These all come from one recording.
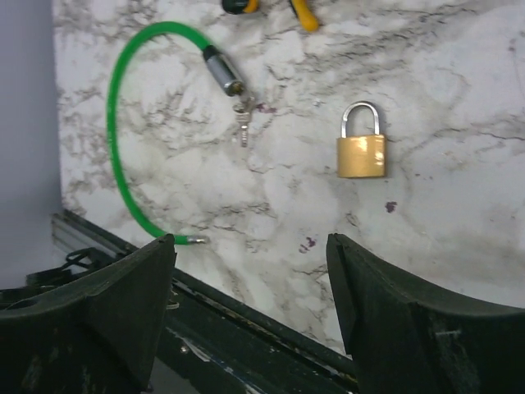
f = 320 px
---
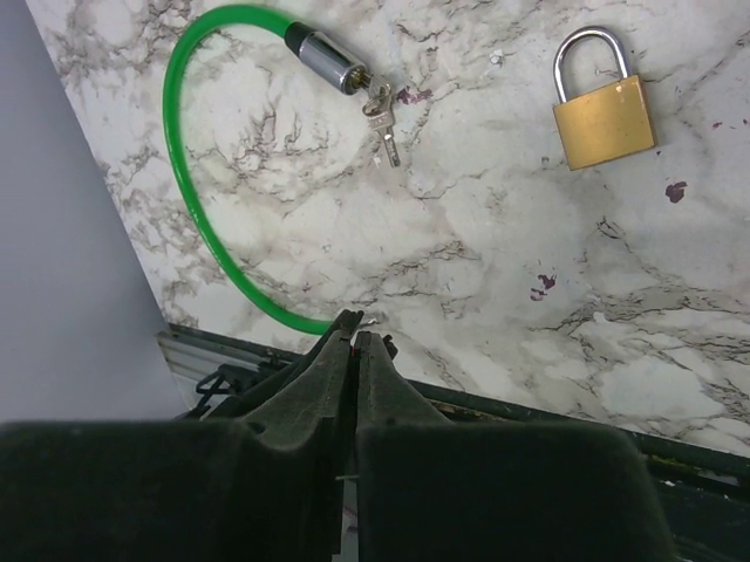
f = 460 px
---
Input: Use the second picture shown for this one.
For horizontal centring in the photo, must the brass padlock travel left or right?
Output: Left
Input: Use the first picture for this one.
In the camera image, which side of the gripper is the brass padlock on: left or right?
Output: Right
